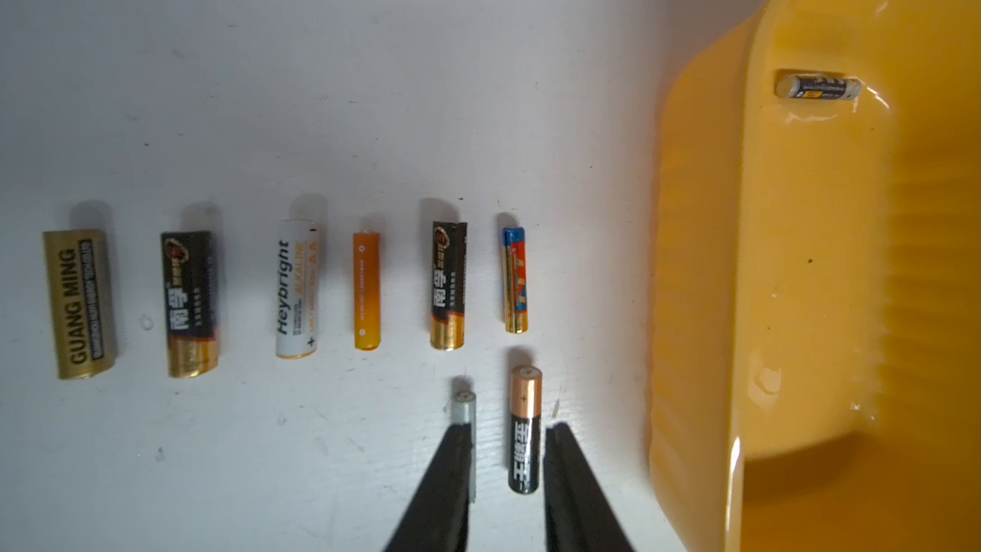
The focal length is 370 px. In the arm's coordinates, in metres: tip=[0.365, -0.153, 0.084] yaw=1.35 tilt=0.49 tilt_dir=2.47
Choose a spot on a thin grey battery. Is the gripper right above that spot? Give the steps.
Thin grey battery: pixel (465, 404)
Spot straight below the gripper: (476, 347)
Gap right in the image: about -0.006 m
Gap up in the image: about -0.019 m
Image right, in the arm's axes = (cos(yaw), sin(yaw)) = (cos(1.35), sin(1.35)) = (0.219, 0.976)
Image up, in the arm's axes = (-sin(yaw), cos(yaw)) = (-0.976, 0.219)
Move = gap right * image right + gap up * image up = -0.006 * (0.219, 0.976) + (-0.019) * (-0.976, 0.219) = (0.017, -0.010) m
Target = tip + move = (0.365, -0.153) + (0.017, -0.010) = (0.382, -0.163) m
Length of the move = sqrt(0.017^2 + (-0.010)^2) = 0.01972 m
Lined up (within 0.02 m)? 0.01972 < 0.02, so yes
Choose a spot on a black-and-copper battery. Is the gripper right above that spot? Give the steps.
Black-and-copper battery: pixel (524, 420)
Spot straight below the gripper: (476, 347)
Gap right in the image: about 0.018 m
Gap up in the image: about -0.027 m
Image right, in the arm's axes = (cos(yaw), sin(yaw)) = (cos(1.35), sin(1.35)) = (0.219, 0.976)
Image up, in the arm's axes = (-sin(yaw), cos(yaw)) = (-0.976, 0.219)
Move = gap right * image right + gap up * image up = 0.018 * (0.219, 0.976) + (-0.027) * (-0.976, 0.219) = (0.030, 0.012) m
Target = tip + move = (0.365, -0.153) + (0.030, 0.012) = (0.395, -0.141) m
Length of the move = sqrt(0.030^2 + 0.012^2) = 0.032 m
Lined up (within 0.02 m)? 0.032 >= 0.02, so no
